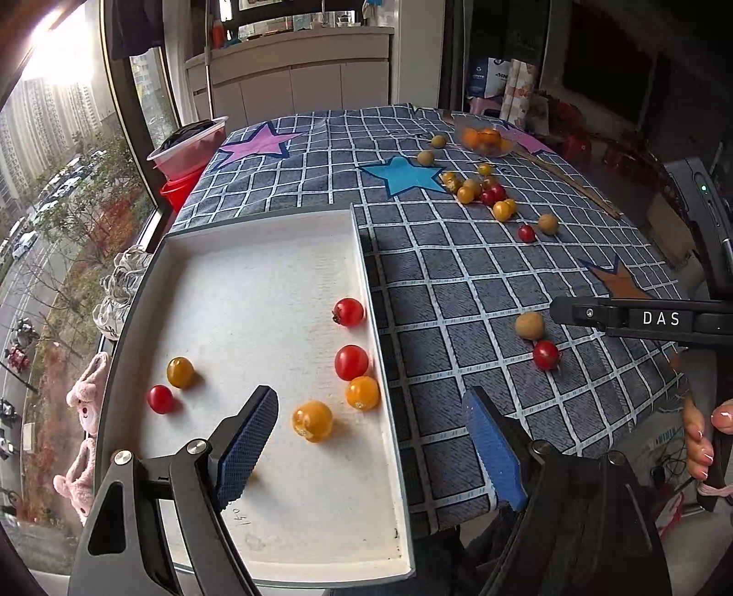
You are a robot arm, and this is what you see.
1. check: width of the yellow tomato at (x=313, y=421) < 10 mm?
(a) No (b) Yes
(a) No
